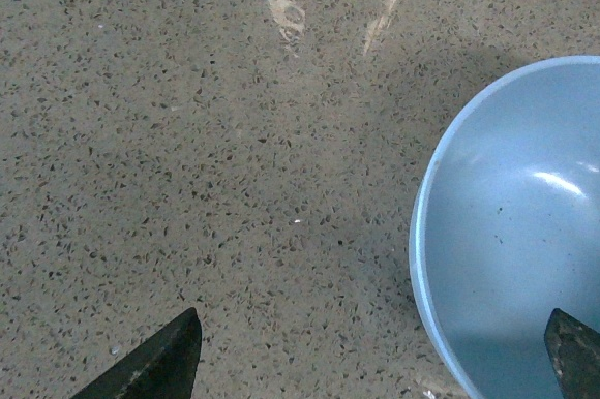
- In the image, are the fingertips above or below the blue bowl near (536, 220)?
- below
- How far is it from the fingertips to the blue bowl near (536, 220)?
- 4.8 in
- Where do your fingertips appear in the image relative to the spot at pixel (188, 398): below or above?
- above
